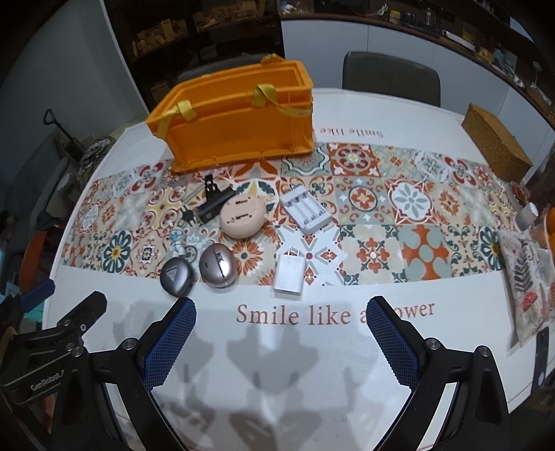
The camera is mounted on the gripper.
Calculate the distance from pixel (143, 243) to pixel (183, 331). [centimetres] Estimated: 31.7 centimeters.
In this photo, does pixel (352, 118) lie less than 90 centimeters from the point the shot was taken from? Yes
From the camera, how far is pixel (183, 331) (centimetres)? Looks like 9.5 centimeters.
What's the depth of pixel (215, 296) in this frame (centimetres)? It's about 28.0 centimeters away.
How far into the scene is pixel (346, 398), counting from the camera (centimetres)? It's roughly 20.1 centimeters from the lens.
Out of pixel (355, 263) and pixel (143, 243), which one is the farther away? That's pixel (143, 243).
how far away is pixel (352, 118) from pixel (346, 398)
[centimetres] ~56.4 centimeters
